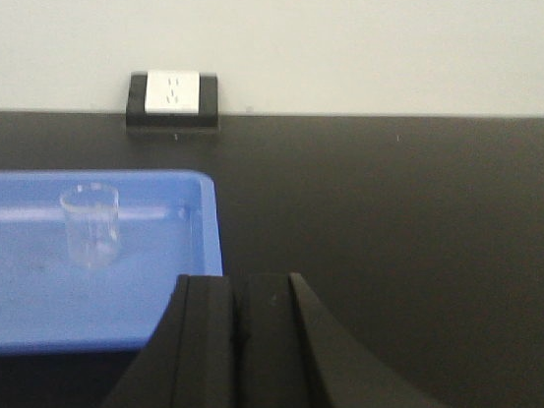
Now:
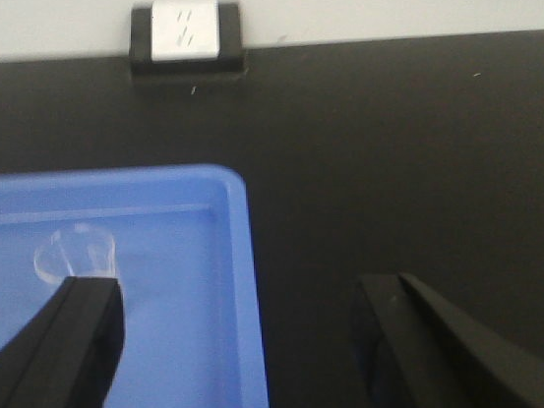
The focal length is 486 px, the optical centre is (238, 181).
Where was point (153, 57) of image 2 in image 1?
[147, 110]
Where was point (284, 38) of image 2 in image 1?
[251, 109]
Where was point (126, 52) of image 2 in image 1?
[123, 110]
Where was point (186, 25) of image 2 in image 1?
[174, 88]
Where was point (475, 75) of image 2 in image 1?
[396, 138]
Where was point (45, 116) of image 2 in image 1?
[55, 147]
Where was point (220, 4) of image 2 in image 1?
[202, 76]
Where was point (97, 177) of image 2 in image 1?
[101, 175]
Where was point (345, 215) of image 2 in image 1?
[290, 214]
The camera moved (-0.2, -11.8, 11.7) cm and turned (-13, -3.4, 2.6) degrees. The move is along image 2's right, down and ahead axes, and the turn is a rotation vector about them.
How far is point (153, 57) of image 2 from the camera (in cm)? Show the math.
Match in image 1: (147, 110)
Lens distortion: small
With the camera's turn undone = (147, 110) rotated by (13, 3.4, -2.6) degrees = (166, -3)
Parallax in y = -3 − 57 = -60 px
Pixels from centre = -3 − 181 = -184 px
Depth = (focal length × move down − pixels from centre × move ahead) ÷ parallax = (486 × (-11.8) − (-184) × 11.7) ÷ (-60) = (-5734.8 − (-2152.8)) ÷ (-60) = -3582 ÷ (-60) = 59.7 cm
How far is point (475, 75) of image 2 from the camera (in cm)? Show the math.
Match in image 1: (396, 138)
Lens distortion: small
With the camera's turn undone = (396, 138) rotated by (13, 3.4, -2.6) degrees = (433, 12)
Parallax in y = 12 − 75 = -63 px
Pixels from centre = 12 − 181 = -169 px
Depth = (focal length × move down − pixels from centre × move ahead) ÷ parallax = (486 × (-11.8) − (-169) × 11.7) ÷ (-63) = (-5734.8 − (-1977.3)) ÷ (-63) = -3757.5 ÷ (-63) = 59.6 cm
